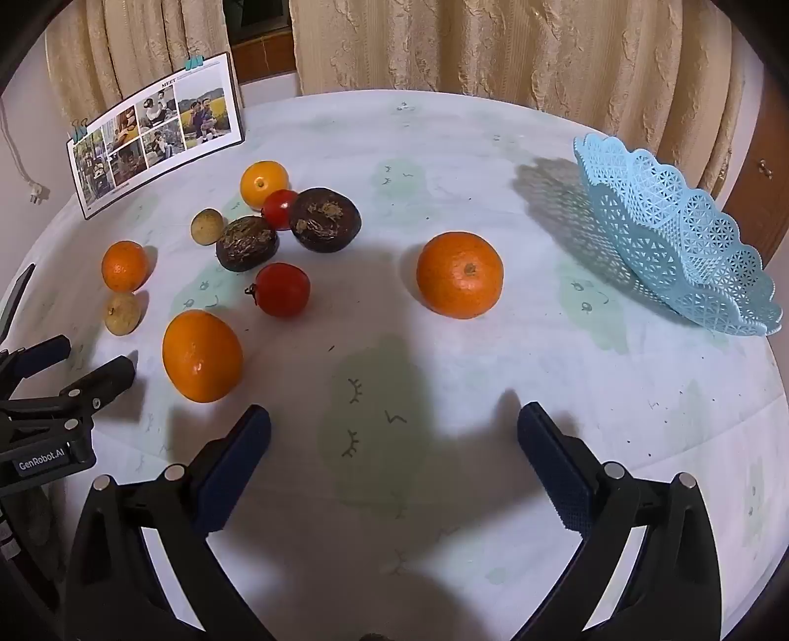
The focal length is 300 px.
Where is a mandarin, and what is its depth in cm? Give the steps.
Location: (460, 275)
Opposite edges: (416, 271), (503, 279)
Apparent size = √((503 − 416)² + (279 − 271)²) = 87 px
Actual size ≈ 3.8 cm
Distance = focal length × actual size / apparent size = 300 × 3.8 / 87 = 13.1 cm
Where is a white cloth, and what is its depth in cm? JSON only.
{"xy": [444, 148], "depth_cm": 26.0}
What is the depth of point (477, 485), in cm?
9.8
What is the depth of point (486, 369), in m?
0.126
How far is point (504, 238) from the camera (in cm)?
17.6
